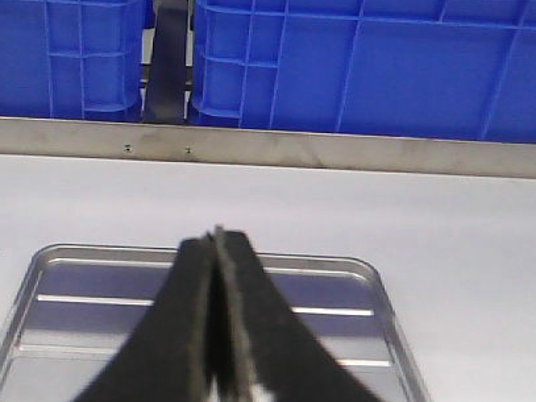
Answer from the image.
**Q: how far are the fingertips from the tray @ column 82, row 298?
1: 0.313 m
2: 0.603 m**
1: 0.313 m

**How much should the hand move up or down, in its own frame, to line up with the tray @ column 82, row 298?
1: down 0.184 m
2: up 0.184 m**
1: down 0.184 m

